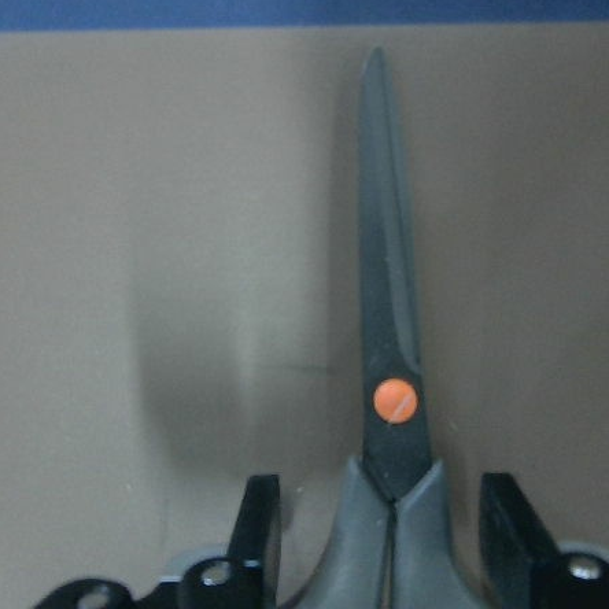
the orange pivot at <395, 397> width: 10 mm
